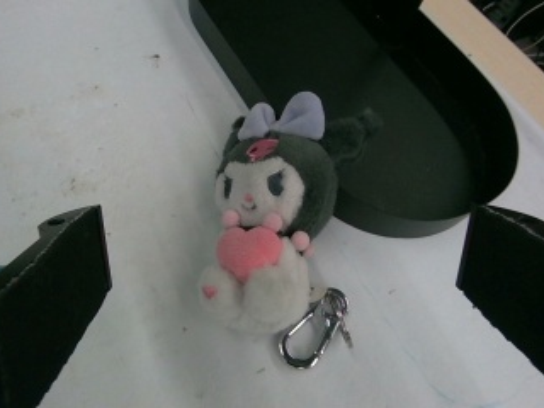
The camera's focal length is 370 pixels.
camera to the plush toy seen at (x=266, y=221) distance pls
I need it in centimetres. A rough figure will do. Answer: ~17 cm
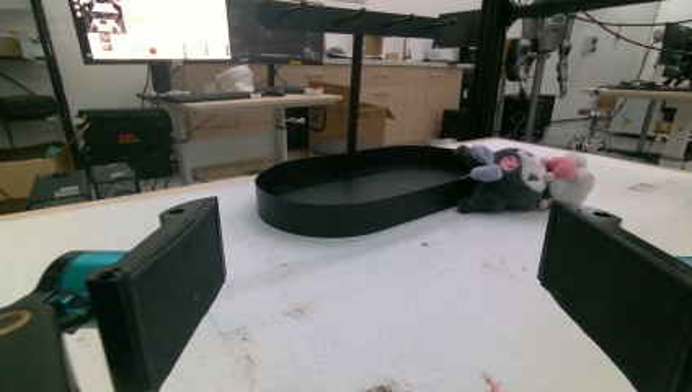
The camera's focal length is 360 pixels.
camera to the tray seen at (x=343, y=214) distance pls
I need it in centimetres. A rough figure will do. Answer: ~30 cm
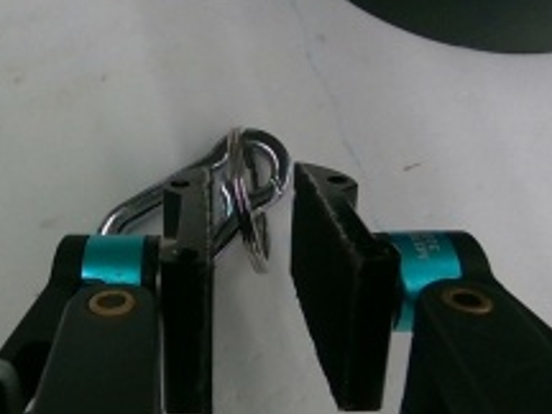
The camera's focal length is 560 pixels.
camera to the silver clip seen at (x=144, y=205) distance pls
I need it in centimetres. A rough figure will do. Answer: ~12 cm
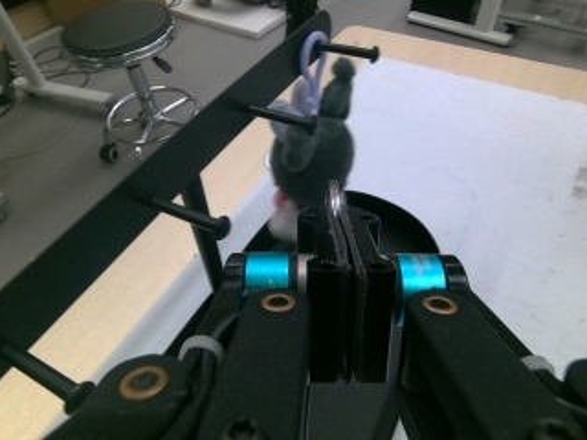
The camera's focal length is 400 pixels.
camera to the grey plush keychain seen at (x=310, y=153) distance pls
I need it in centimetres. A rough figure will do. Answer: ~24 cm
